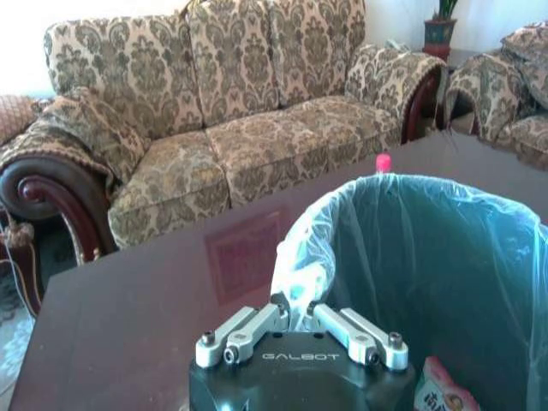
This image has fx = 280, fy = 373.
Tell me how far into the scene the trash bin at (x=445, y=248) sits, measured from the camera.
(A) 0.21 m
(B) 0.30 m
(C) 0.14 m
(D) 0.43 m
Answer: B
Please determine whether the spot at (x=191, y=313) is closer to the camera than the spot at (x=125, y=219).
(A) No
(B) Yes
Answer: B
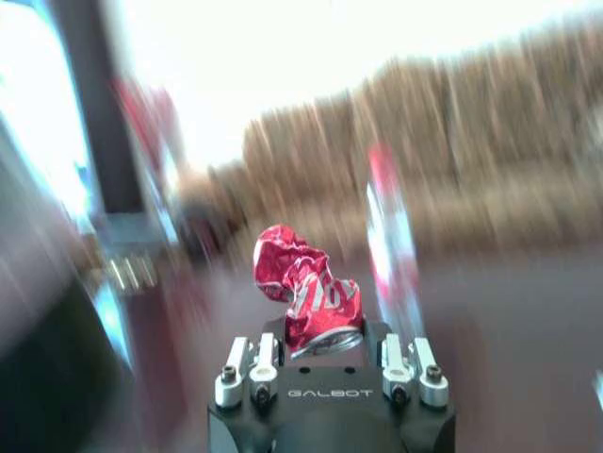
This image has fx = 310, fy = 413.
Tell me how far into the scene the spot at (x=85, y=152) sits, measured from the camera.
(A) 2.08 m
(B) 1.27 m
Answer: A
Please determine whether the spot at (x=444, y=115) is closer to the camera than the spot at (x=169, y=104).
(A) Yes
(B) No
Answer: A
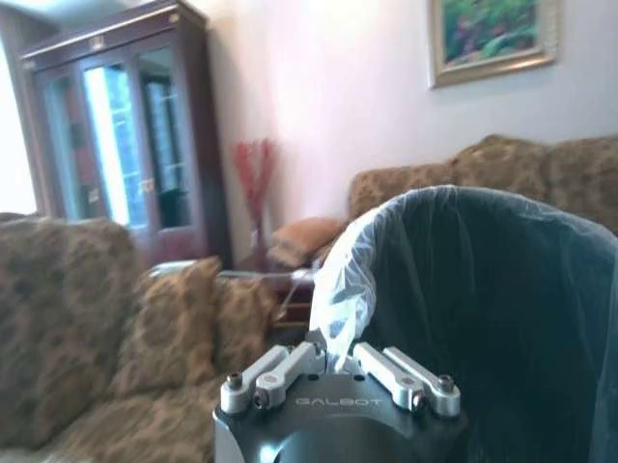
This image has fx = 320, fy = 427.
Tell me how far into the scene the spot at (x=484, y=134) sits, measured from the camera.
(A) 4.35 m
(B) 2.33 m
Answer: B
Please determine whether the spot at (x=160, y=411) is closer to the camera than the spot at (x=346, y=108).
(A) No
(B) Yes
Answer: B
